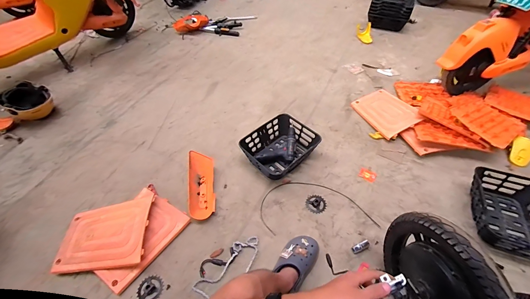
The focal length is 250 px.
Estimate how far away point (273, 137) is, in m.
1.144
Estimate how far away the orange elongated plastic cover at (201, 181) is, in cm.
110.9
